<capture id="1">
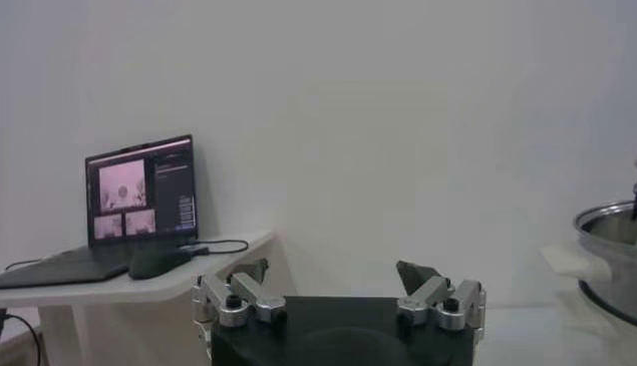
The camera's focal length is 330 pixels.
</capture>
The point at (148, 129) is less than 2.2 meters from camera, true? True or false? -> true
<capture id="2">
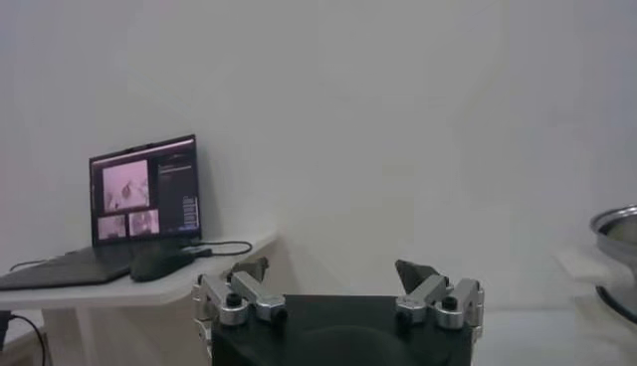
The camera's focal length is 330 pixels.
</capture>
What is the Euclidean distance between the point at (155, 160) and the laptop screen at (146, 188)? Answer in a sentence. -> They're about 0.079 meters apart.
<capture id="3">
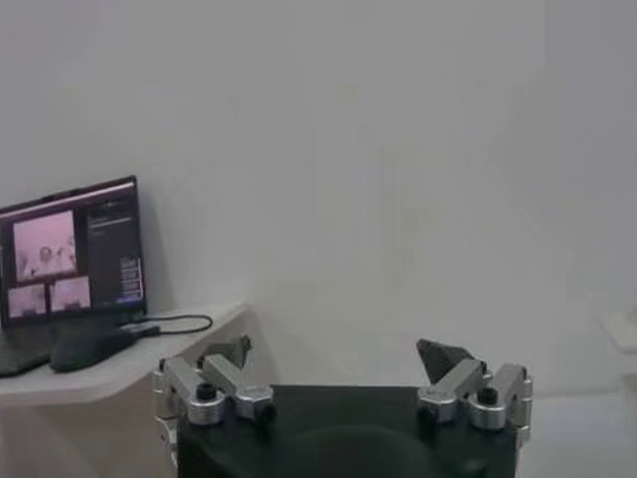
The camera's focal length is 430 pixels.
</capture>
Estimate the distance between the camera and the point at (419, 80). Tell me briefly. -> Estimated at 0.664 meters.
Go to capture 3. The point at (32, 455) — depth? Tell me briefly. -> Close to 0.942 meters.
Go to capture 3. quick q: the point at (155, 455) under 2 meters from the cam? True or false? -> true
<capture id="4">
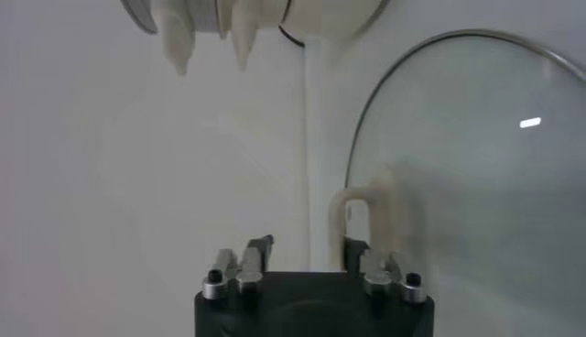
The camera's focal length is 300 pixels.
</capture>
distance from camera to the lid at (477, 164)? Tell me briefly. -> 0.178 meters or so.
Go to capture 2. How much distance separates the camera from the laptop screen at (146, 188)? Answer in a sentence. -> I'd estimate 0.853 meters.
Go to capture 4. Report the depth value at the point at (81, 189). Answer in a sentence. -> The camera is 0.516 meters from the point at (81, 189).
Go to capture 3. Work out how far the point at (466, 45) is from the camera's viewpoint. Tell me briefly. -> Roughly 0.642 meters.
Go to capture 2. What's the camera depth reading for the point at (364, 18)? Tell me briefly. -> About 0.686 meters.
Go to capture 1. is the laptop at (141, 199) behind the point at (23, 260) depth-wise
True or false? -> false
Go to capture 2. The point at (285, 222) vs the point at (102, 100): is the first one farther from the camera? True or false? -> false
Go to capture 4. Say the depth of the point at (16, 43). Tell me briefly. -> Depth: 0.511 meters.
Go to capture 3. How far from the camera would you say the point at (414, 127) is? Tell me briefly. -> 0.671 meters, roughly.
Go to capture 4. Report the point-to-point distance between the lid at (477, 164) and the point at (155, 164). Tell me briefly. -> Approximately 0.505 meters.
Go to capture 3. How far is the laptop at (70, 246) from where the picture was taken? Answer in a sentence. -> The camera is 0.840 meters from the laptop at (70, 246).
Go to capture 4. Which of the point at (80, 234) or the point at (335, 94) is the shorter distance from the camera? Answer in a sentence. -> The point at (335, 94) is nearer.
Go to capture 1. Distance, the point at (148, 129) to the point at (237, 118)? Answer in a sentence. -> That's roughly 0.272 meters.
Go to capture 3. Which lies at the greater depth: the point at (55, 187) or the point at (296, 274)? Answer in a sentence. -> My answer is the point at (55, 187).
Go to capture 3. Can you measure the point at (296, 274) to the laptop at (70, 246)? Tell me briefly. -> Approximately 0.465 meters.
